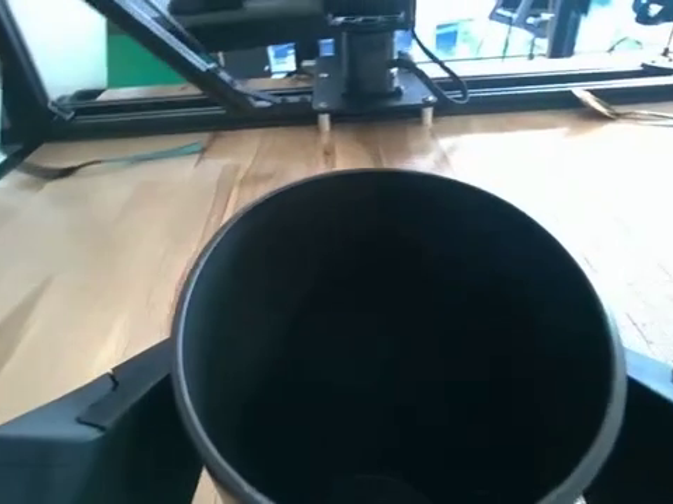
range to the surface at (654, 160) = 37.4 centimetres
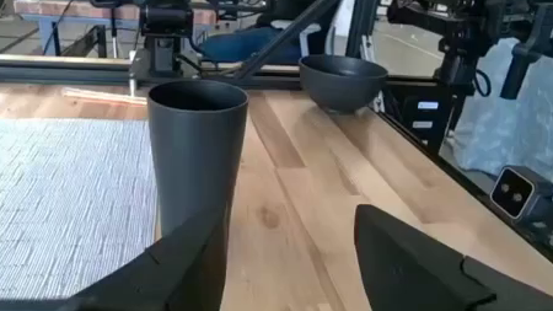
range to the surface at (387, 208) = 45.4 centimetres
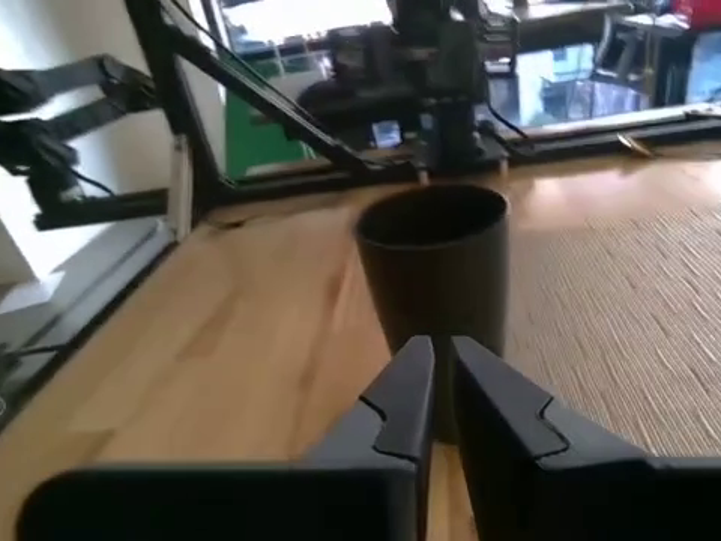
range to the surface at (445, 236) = 26.1 centimetres
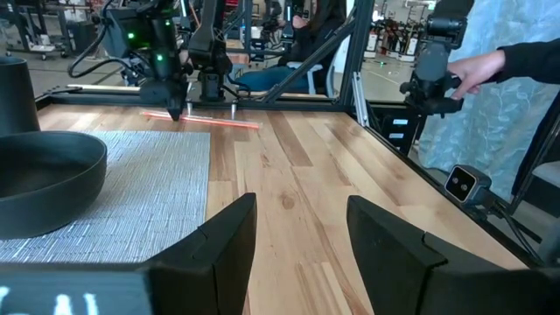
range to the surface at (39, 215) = 26.3 centimetres
